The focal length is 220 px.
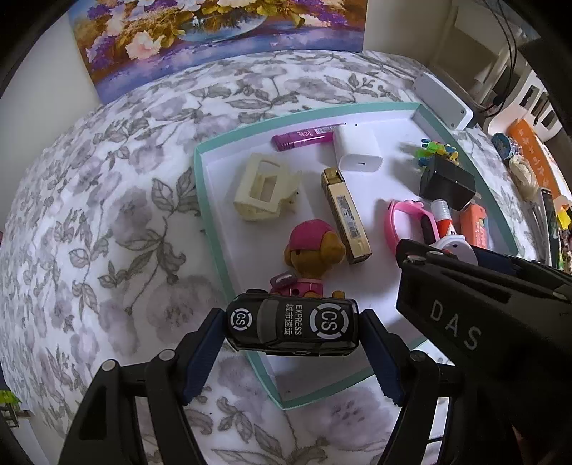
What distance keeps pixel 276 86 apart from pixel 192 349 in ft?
1.061

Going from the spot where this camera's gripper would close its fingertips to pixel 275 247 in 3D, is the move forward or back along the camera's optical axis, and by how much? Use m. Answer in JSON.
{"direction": "forward", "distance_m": 0.045}

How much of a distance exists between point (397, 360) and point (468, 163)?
25.7cm

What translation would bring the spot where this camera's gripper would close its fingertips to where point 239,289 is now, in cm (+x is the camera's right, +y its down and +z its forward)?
(-3.8, -0.5, 3.4)

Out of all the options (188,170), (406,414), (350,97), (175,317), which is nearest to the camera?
(406,414)

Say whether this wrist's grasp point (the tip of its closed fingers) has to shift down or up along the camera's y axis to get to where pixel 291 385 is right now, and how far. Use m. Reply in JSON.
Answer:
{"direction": "down", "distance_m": 0.066}

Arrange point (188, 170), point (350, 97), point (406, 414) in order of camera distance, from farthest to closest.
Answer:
point (350, 97), point (188, 170), point (406, 414)

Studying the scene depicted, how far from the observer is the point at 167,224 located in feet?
0.608

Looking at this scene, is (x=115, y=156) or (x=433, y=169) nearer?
(x=433, y=169)

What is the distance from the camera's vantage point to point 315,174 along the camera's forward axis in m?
0.196

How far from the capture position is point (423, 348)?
151mm

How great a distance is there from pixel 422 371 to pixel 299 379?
110mm

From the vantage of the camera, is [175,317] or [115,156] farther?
[115,156]

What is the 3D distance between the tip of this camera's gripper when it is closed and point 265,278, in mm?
45

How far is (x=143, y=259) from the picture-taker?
17.5 centimetres

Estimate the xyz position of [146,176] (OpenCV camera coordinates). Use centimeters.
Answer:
(-16.4, -8.7, 20.3)

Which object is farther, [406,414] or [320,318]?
[320,318]

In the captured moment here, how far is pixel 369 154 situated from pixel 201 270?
6.98 inches

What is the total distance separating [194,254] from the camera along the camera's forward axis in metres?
0.177

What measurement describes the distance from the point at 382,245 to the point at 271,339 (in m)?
0.127

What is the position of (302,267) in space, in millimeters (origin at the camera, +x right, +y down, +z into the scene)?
(8, 10, 144)

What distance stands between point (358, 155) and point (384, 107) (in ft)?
0.358

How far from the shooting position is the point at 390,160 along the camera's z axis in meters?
0.204

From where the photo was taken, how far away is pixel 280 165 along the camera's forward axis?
17.1 cm

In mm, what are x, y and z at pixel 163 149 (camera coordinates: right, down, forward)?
(-153, -124, 214)

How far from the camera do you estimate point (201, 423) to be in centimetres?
13.2

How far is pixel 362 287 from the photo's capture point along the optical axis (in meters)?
0.166
